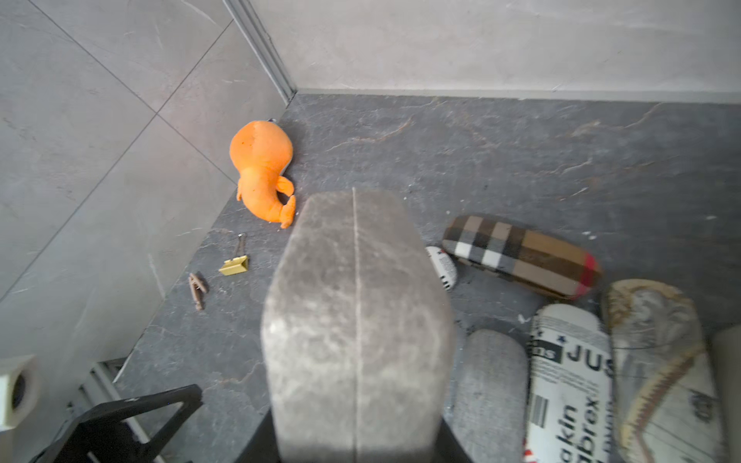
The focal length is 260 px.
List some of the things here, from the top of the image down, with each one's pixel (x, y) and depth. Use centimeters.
- orange plush toy: [261, 151], 49.0 cm
- white oval object: [442, 263], 32.9 cm
- gold binder clip: [239, 264], 47.7 cm
- plaid glasses case: [550, 266], 28.3 cm
- wooden clothespin: [198, 288], 49.8 cm

